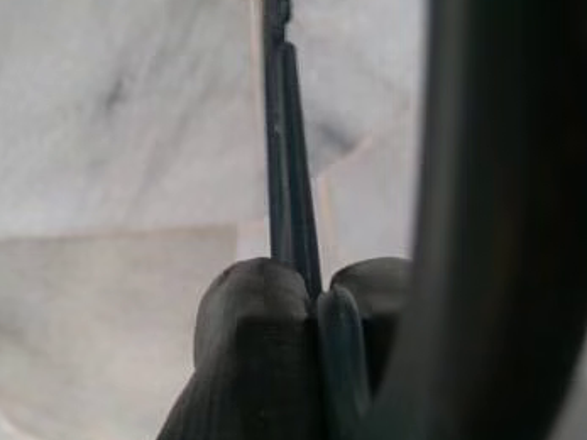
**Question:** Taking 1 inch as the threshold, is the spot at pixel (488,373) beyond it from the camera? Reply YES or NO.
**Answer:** YES

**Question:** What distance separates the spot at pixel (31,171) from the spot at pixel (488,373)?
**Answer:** roughly 69.7 centimetres

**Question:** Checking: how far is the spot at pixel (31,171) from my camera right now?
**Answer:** roughly 70.0 centimetres

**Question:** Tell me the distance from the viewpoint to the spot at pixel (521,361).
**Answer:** roughly 7.1 centimetres

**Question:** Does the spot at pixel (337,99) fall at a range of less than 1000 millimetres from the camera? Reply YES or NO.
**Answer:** YES

